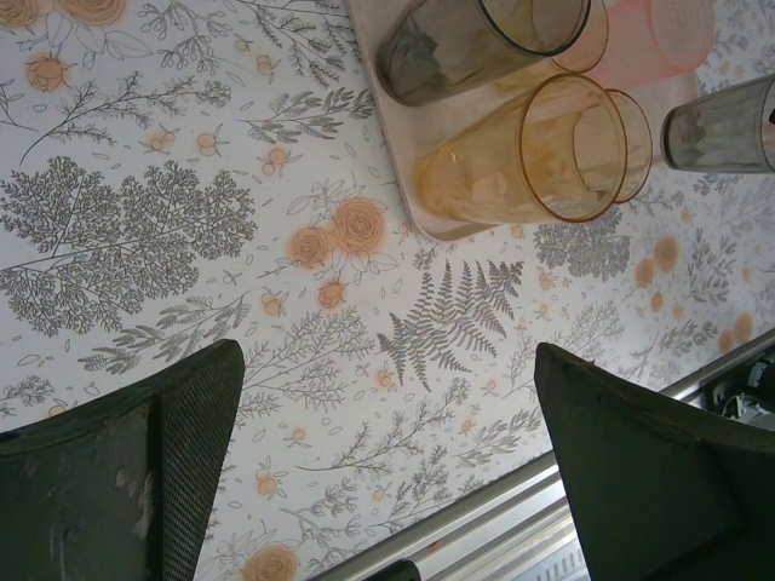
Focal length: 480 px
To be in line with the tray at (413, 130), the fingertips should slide 20 mm right.
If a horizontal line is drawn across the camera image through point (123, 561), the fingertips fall above it.
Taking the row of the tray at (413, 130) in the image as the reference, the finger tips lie below it.
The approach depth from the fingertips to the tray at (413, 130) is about 257 mm.
